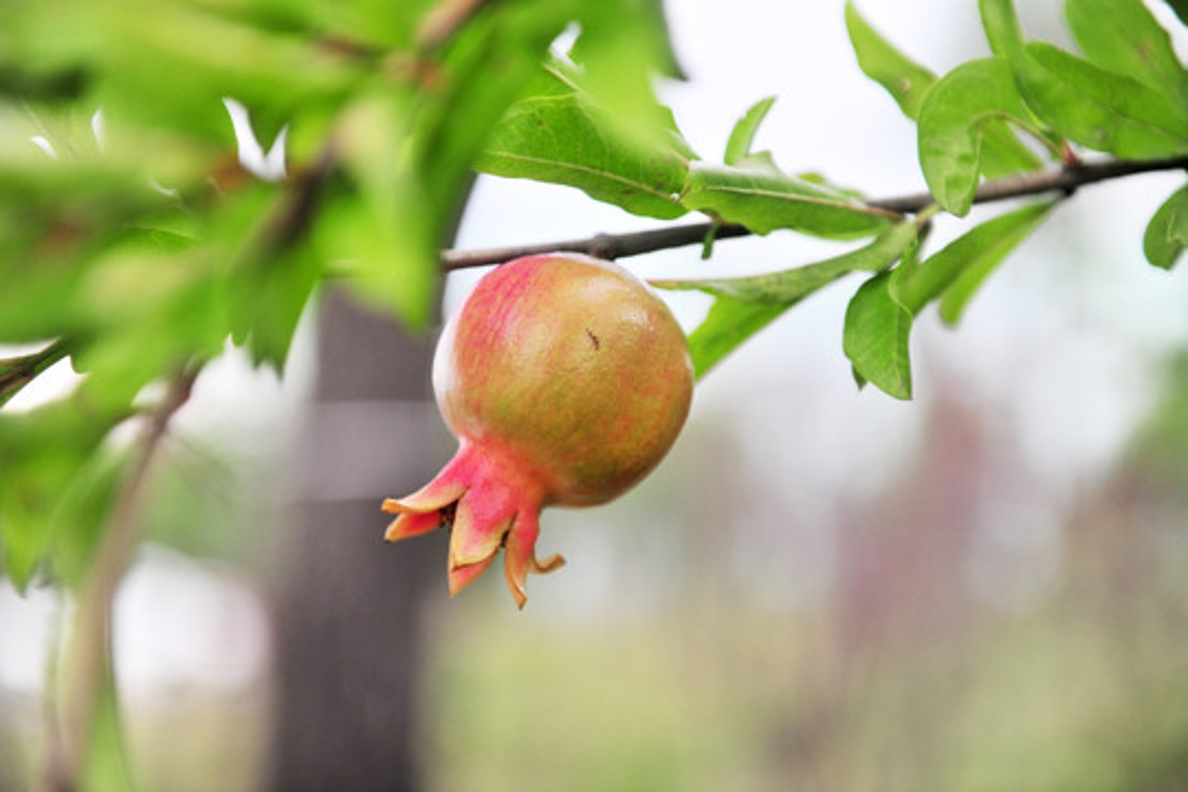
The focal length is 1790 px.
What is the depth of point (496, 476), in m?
0.35
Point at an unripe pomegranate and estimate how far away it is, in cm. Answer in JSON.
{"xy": [546, 408], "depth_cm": 33.5}
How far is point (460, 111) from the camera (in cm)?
23.3
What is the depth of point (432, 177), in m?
0.23
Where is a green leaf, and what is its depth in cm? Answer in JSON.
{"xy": [806, 273], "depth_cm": 34.8}
